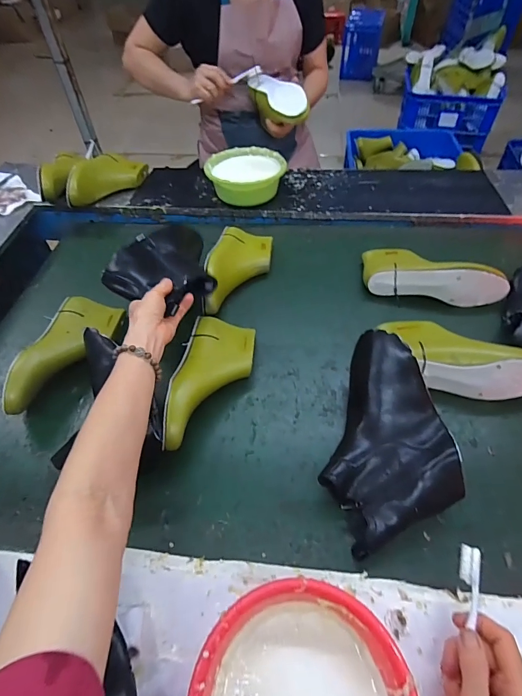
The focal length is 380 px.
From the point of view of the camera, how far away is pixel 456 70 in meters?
1.911

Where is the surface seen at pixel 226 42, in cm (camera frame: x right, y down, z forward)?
(-8.3, -74.4, 91.3)

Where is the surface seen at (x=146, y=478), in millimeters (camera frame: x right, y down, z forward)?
(-164, 186, 538)

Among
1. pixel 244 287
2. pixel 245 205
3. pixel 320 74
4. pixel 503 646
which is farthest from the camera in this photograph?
pixel 320 74

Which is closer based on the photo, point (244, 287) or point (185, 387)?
point (185, 387)

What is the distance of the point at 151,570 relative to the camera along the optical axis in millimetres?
439

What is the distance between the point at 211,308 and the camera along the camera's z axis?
702 millimetres

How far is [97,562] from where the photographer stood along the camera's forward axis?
0.874 ft

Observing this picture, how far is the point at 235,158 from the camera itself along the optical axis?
3.087 feet

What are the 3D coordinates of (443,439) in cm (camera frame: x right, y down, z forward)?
(24.0, 12.0, 49.2)

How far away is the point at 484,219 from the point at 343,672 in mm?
904

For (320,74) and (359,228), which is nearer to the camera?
(359,228)

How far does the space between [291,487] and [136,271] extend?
16.46 inches

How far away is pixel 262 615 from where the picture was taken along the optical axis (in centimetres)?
39.0

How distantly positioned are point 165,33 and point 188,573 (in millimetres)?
1210

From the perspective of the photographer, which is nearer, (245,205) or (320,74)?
(245,205)

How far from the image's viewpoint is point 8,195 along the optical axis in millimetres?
970

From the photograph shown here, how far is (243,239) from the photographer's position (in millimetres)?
816

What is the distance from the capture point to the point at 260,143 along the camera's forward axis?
39.99 inches

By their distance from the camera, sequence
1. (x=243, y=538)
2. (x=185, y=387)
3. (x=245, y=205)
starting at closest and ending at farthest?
1. (x=243, y=538)
2. (x=185, y=387)
3. (x=245, y=205)

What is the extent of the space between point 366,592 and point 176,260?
55.6 centimetres

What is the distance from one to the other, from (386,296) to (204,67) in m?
0.709

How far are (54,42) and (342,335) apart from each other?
98.6 cm
